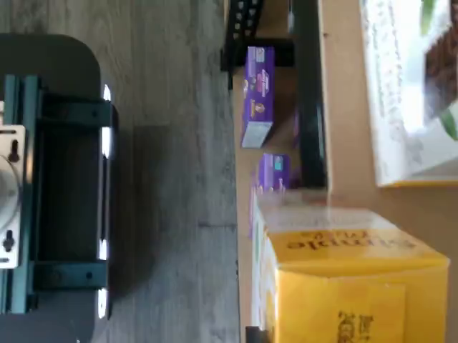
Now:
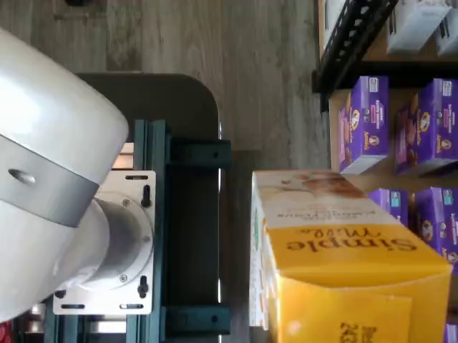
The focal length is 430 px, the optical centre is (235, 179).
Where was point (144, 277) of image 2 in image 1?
[10, 231]
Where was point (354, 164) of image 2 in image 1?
[248, 134]
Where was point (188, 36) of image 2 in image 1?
[96, 10]
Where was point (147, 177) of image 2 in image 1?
[15, 132]
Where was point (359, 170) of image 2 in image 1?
[258, 142]
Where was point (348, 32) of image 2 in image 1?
[237, 3]
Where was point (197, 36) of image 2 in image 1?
[105, 11]
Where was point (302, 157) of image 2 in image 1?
[209, 133]
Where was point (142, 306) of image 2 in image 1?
[8, 260]
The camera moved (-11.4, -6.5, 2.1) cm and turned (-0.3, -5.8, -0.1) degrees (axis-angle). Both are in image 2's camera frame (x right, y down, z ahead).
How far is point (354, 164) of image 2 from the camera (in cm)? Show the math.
In image 1: (248, 134)
Lens distortion: small
With the camera's turn undone = (248, 134) rotated by (0.3, 5.8, 0.1) degrees = (292, 131)
Parallax in x = 292 - 354 = -62 px
Pixels from centre = 292 - 235 = 57 px
Depth = (focal length * move right - pixels from centre * move ahead) / parallax = (430 * (-11.4) - 57 * 2.1) / (-62) = (-4902 - 119.7) / (-62) = -5021.7 / (-62) = 81.0 cm
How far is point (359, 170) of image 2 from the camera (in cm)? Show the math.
In image 1: (258, 142)
Lens distortion: small
With the camera's turn undone = (258, 142) rotated by (0.3, 5.8, 0.1) degrees = (302, 139)
Parallax in x = 302 - 359 = -57 px
Pixels from centre = 302 - 235 = 67 px
Depth = (focal length * move right - pixels from centre * move ahead) / parallax = (430 * (-11.4) - 67 * 2.1) / (-57) = (-4902 - 140.7) / (-57) = -5042.7 / (-57) = 88.5 cm
